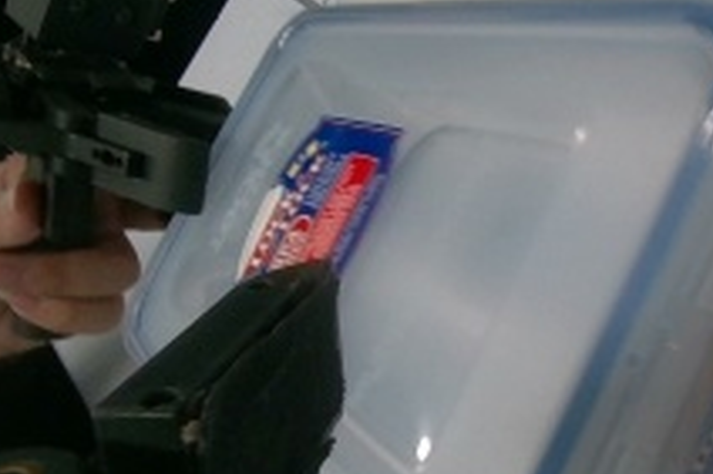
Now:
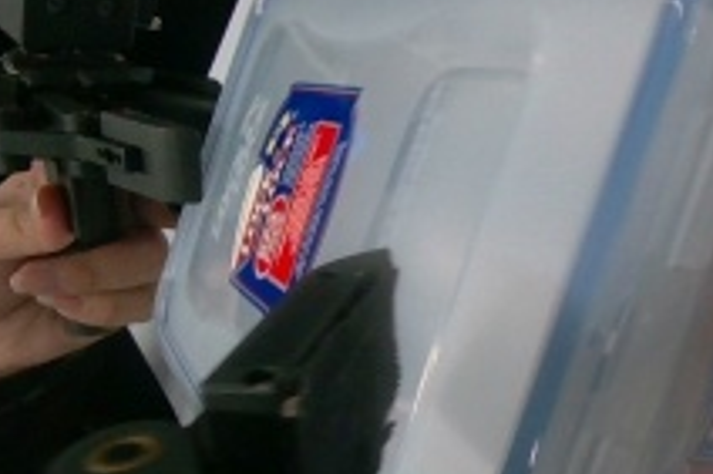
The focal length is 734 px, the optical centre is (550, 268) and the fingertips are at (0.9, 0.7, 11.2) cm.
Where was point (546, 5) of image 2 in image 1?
[592, 83]
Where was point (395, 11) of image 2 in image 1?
[432, 72]
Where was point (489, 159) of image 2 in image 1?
[528, 210]
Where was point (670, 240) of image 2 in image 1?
[701, 286]
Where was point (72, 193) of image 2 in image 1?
[51, 190]
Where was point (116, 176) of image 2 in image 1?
[106, 179]
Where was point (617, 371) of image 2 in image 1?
[646, 388]
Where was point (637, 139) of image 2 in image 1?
[677, 208]
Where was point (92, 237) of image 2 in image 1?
[63, 238]
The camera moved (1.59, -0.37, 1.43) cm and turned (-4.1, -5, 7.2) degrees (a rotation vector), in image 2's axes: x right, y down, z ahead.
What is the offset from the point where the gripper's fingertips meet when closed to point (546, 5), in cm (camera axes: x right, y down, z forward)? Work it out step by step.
Match in image 1: (592, 83)
Lens distortion: small
Corrected for the turn = (592, 83) rotated by (4.1, 5, -7.2) degrees = (631, 16)
Disparity in x = 631 - 546 = 85 px
Pixels from centre = 631 - 550 = 81 px
Depth = (focal length · move right - pixels from centre · move ahead) / disparity = (734 · 1.59 - 81 · 1.43) / 85 = (1167.06 - 115.83) / 85 = 1051.23 / 85 = 12.4 cm
Right of the camera = (x - centre x) · depth / focal length = (546 - 550) · 12.4 / 734 = -0.1 cm
Down from the camera = (y - centre y) · depth / focal length = (5 - 268) · 12.4 / 734 = -4.4 cm
Offset = (right, down, depth) - fingertips = (-0.1, -4.4, 12.4) - (0.9, 0.7, 11.2) = (-1.0, -5.1, 1.2) cm
If I closed now, would that point be between the fingertips? no
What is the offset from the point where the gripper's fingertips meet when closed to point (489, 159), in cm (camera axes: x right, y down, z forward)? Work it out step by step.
Match in image 1: (528, 210)
Lens distortion: small
Corrected for the turn = (528, 210) rotated by (4.1, 5, -7.2) degrees = (582, 156)
Disparity in x = 582 - 489 = 93 px
Pixels from centre = 582 - 550 = 32 px
Depth = (focal length · move right - pixels from centre · move ahead) / disparity = (734 · 1.59 - 32 · 1.43) / 93 = (1167.06 - 45.76) / 93 = 1121.3 / 93 = 12.1 cm
Right of the camera = (x - centre x) · depth / focal length = (489 - 550) · 12.1 / 734 = -1.0 cm
Down from the camera = (y - centre y) · depth / focal length = (159 - 268) · 12.1 / 734 = -1.8 cm
Offset = (right, down, depth) - fingertips = (-1.0, -1.8, 12.1) - (0.9, 0.7, 11.2) = (-1.9, -2.5, 0.9) cm
If I closed now, would that point be between the fingertips? no
